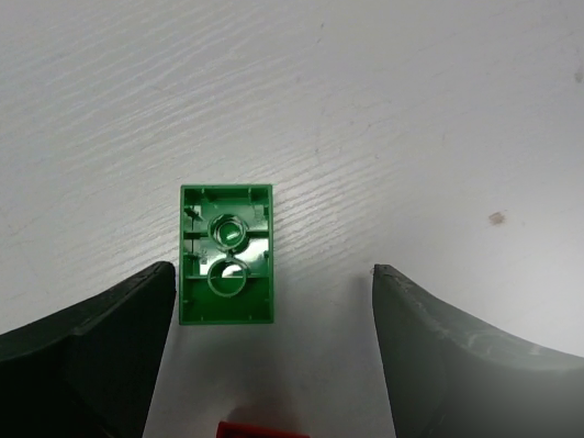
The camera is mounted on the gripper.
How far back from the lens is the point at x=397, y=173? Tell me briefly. It's 0.177 m away.
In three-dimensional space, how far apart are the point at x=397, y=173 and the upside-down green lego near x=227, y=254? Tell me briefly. Around 0.078 m, point to point.
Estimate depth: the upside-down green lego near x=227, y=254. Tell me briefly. Somewhere near 0.149 m.
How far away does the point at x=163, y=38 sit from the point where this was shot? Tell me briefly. About 0.179 m.
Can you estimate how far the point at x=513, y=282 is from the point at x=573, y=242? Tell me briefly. It's about 0.031 m.
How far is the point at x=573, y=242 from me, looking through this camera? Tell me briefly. Roughly 0.177 m from the viewpoint.
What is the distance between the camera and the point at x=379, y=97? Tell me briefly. About 0.181 m.
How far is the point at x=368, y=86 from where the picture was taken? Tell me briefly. Roughly 0.181 m from the viewpoint.
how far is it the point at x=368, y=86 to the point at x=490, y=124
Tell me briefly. ~0.054 m
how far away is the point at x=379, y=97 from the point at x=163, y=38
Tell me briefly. Approximately 0.093 m.
